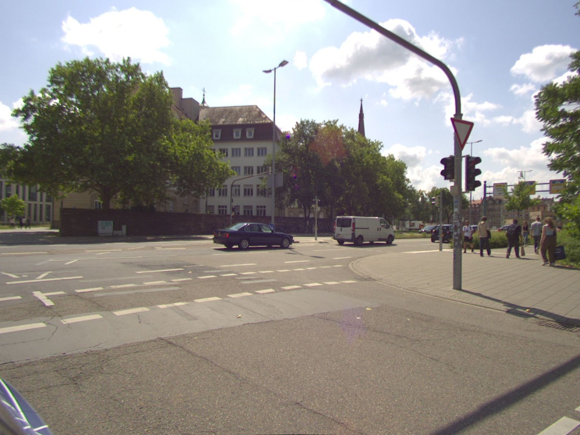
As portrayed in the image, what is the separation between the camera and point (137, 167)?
98.9 ft

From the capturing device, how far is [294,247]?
2553 centimetres

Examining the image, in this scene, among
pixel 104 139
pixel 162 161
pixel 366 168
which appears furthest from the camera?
pixel 366 168

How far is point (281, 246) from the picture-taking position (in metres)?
20.5

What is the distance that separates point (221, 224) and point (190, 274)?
31491 mm

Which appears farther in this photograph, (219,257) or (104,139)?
(104,139)

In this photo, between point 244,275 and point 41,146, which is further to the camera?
point 41,146

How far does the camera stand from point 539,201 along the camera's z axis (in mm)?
28647

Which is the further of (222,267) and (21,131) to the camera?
(21,131)

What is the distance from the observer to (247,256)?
18.4 m

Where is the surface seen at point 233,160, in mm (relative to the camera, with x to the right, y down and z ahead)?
(-9738, -9523, 62780)

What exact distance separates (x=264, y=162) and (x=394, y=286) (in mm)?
52872

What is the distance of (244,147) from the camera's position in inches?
2445

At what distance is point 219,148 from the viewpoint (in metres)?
63.1

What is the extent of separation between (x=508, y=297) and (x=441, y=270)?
470 centimetres

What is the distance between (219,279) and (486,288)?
23.9 ft

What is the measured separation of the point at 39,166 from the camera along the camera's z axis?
3120 cm

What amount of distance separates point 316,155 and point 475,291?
148ft

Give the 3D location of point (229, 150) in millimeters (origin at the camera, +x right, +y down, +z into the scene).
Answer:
(-10442, -11216, 62696)

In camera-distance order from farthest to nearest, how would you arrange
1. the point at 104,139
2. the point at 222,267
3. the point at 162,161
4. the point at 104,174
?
the point at 104,139, the point at 162,161, the point at 104,174, the point at 222,267

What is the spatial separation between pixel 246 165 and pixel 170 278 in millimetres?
52649

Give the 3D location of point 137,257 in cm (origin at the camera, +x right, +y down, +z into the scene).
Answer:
(-671, 172, 1606)

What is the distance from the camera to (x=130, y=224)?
3448 cm
